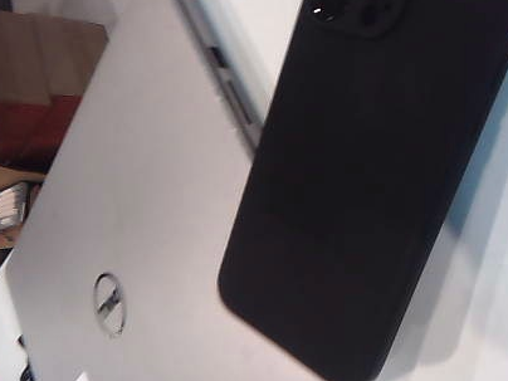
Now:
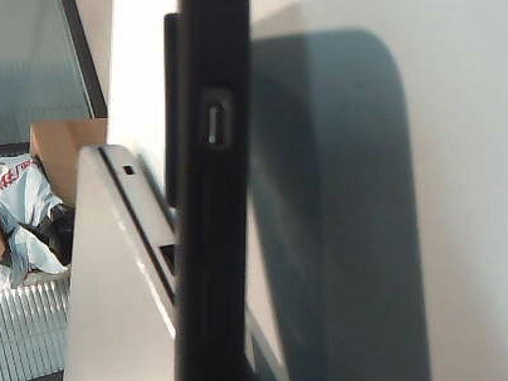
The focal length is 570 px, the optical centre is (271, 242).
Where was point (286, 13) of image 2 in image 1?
out of view
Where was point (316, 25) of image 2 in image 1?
out of view
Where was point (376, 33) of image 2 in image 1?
out of view
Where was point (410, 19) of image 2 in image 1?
out of view
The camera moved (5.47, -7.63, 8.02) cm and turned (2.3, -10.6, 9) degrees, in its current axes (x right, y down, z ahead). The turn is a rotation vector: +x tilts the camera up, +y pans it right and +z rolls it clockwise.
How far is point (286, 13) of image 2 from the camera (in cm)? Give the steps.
Same point in image 1: out of view, so can't triangulate
Estimated depth ≈ 12.1 cm
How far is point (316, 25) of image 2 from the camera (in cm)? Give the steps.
Same point in image 1: out of view, so can't triangulate
Estimated depth ≈ 11.4 cm
